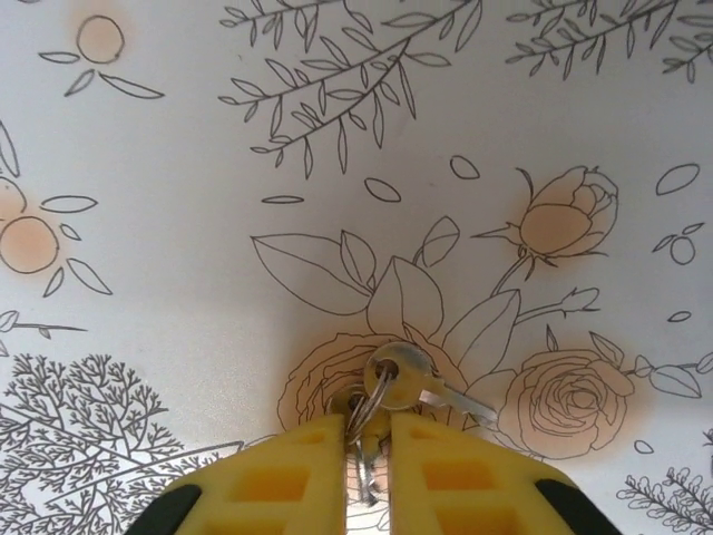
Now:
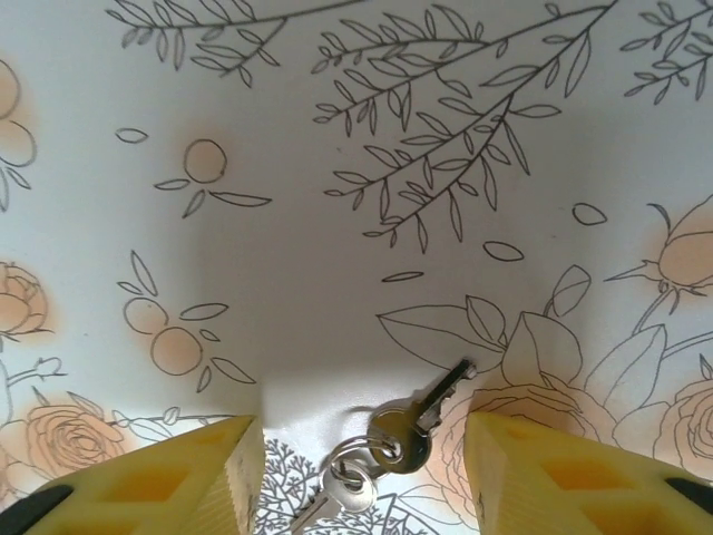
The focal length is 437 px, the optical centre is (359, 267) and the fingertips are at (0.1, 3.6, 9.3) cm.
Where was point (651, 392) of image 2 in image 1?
[501, 358]
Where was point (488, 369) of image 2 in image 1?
[353, 312]
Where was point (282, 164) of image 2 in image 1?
[181, 60]
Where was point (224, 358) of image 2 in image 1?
[82, 260]
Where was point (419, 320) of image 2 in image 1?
[293, 249]
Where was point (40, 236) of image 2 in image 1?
out of view
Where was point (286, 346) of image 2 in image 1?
[153, 256]
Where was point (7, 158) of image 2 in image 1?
out of view
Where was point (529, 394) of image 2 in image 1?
[390, 345]
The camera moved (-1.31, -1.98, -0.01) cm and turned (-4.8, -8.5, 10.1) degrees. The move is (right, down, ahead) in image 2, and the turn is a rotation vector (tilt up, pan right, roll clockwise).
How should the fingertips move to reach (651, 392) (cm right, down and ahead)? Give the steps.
Same point in image 1: (501, 358)
Lens distortion: small
Corrected for the turn = (501, 358) rotated by (4.8, 8.5, -10.1) degrees = (586, 292)
Shift in y = 292 - 392 = -100 px
Pixels from centre = 292 - 267 = 25 px
Depth = (focal length × move down - pixels from centre × move ahead) / shift = (437 × (-1.98) - 25 × (-0.01)) / (-100) = (-865.26 - (-0.25)) / (-100) = -865.01 / (-100) = 8.7 cm
Right of the camera = (x - centre x) × depth / focal length = (651 - 359) × 8.7 / 437 = 5.8 cm
Down from the camera = (y - centre y) × depth / focal length = (392 - 267) × 8.7 / 437 = 2.5 cm
Offset = (right, down, depth) - fingertips = (5.8, 2.5, 8.7) - (0.1, 3.6, 9.3) = (5.7, -1.1, -0.6) cm
Would the fingertips close on that exact spot? no
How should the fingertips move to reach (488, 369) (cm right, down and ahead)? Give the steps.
Same point in image 1: (353, 312)
Lens distortion: small
Corrected for the turn = (353, 312) rotated by (4.8, 8.5, -10.1) degrees = (423, 270)
Shift in y = 270 - 369 = -99 px
Pixels from centre = 270 - 267 = 3 px
Depth = (focal length × move down - pixels from centre × move ahead) / shift = (437 × (-1.98) - 3 × (-0.01)) / (-99) = (-865.26 - (-0.03)) / (-99) = -865.23 / (-99) = 8.7 cm
Right of the camera = (x - centre x) × depth / focal length = (488 - 359) × 8.7 / 437 = 2.6 cm
Down from the camera = (y - centre y) × depth / focal length = (369 - 267) × 8.7 / 437 = 2.0 cm
Offset = (right, down, depth) - fingertips = (2.6, 2.0, 8.7) - (0.1, 3.6, 9.3) = (2.5, -1.6, -0.6) cm
Would the fingertips close on that exact spot? maybe
